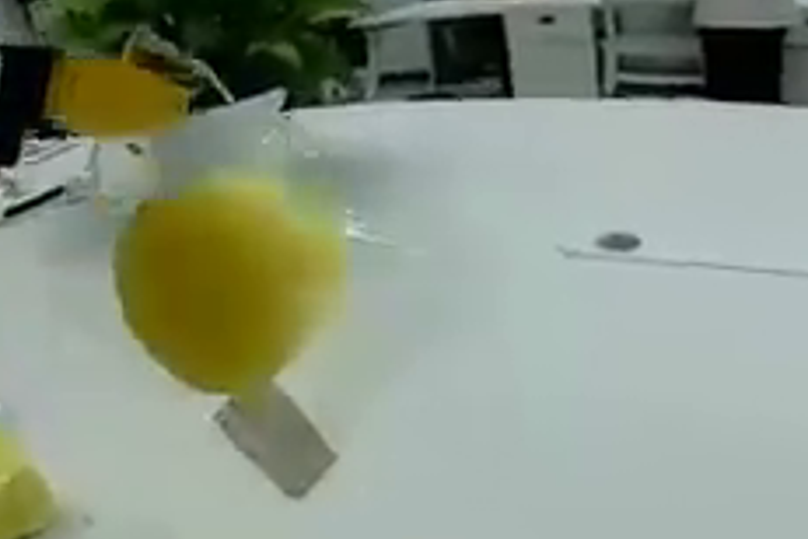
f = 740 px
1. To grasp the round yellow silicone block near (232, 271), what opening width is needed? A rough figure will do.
approximately 72mm
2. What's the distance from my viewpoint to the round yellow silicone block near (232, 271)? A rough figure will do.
approximately 234mm
